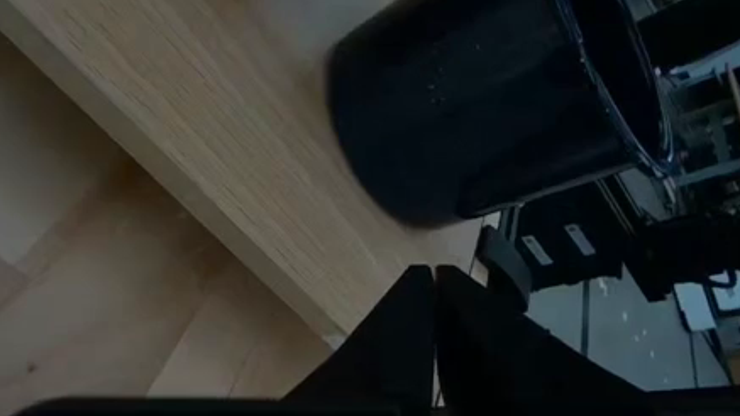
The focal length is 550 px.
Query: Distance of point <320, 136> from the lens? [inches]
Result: About 7.7 inches.
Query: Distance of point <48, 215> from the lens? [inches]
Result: About 6.2 inches.
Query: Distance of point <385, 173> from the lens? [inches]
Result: About 7.8 inches.
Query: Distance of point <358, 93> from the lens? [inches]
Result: About 7.7 inches.
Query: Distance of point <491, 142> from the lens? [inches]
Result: About 6.8 inches.
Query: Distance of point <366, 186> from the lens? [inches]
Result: About 8.1 inches.
